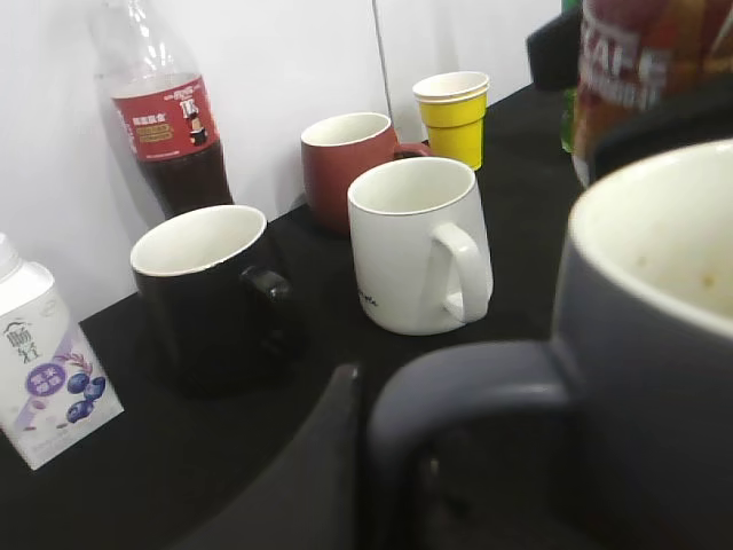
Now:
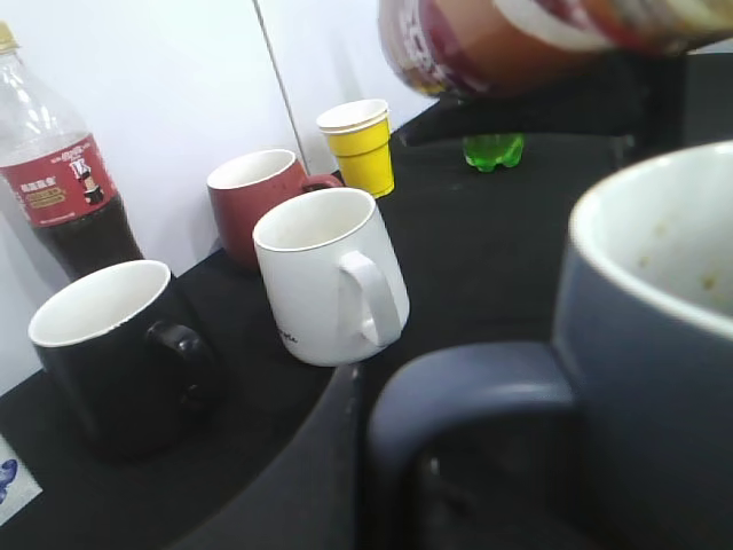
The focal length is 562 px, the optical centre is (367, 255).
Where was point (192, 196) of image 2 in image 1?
[282, 151]
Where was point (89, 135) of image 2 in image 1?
[200, 77]
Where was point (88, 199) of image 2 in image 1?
[193, 140]
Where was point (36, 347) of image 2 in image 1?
[135, 273]
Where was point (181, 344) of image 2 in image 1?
[272, 290]
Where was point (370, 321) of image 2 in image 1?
[456, 295]
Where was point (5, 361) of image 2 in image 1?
[96, 284]
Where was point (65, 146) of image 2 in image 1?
[178, 85]
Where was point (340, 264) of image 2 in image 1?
[434, 234]
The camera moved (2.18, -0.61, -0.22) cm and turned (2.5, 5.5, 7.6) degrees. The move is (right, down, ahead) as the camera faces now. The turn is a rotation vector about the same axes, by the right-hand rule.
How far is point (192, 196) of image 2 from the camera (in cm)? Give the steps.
In image 1: (282, 151)
Lens distortion: small
Corrected for the turn = (282, 151) rotated by (-2.5, -5.5, -7.6) degrees = (215, 190)
Shift in x = 215 − 192 = 23 px
Pixels from centre = 215 − 367 = -152 px
Depth = (focal length × move right − pixels from centre × move ahead) ÷ shift = (562 × 2.18 − (-152) × (-0.22)) ÷ 23 = (1225.16 − 33.44) ÷ 23 = 1191.72 ÷ 23 = 51.8 cm
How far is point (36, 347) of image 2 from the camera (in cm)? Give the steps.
In image 1: (135, 273)
Lens distortion: small
Corrected for the turn = (135, 273) rotated by (-2.5, -5.5, -7.6) degrees = (75, 335)
Shift in x = 75 − 36 = 39 px
Pixels from centre = 75 − 367 = -292 px
Depth = (focal length × move right − pixels from centre × move ahead) ÷ shift = (562 × 2.18 − (-292) × (-0.22)) ÷ 39 = (1225.16 − 64.24) ÷ 39 = 1160.92 ÷ 39 = 29.8 cm
